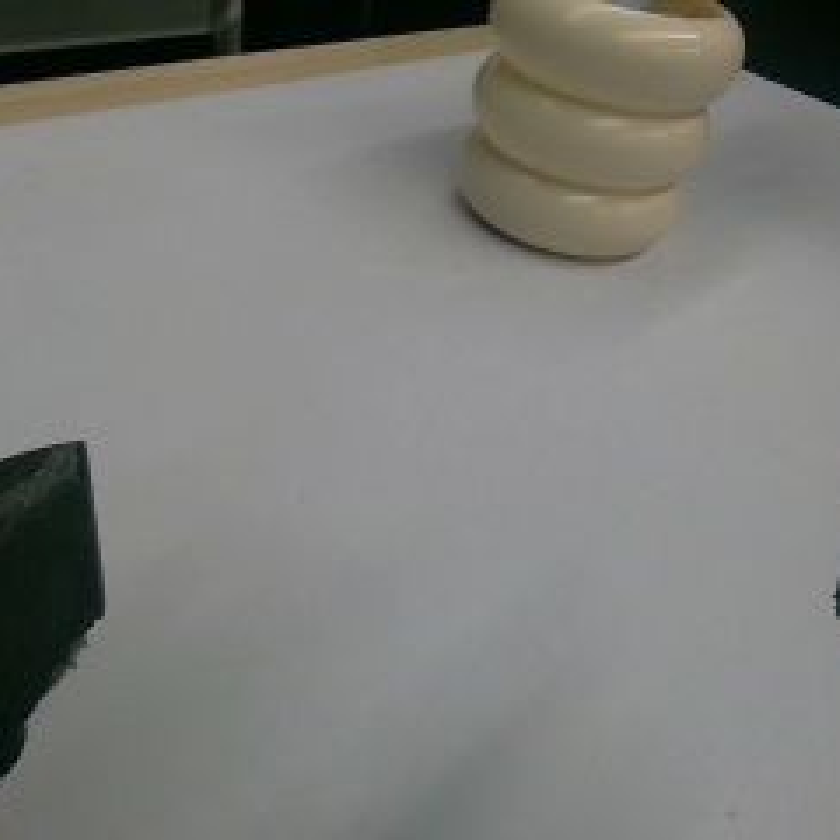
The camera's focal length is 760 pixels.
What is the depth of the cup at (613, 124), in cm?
31.2
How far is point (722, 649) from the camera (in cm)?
19.7
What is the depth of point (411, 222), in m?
0.34
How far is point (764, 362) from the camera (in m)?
0.30
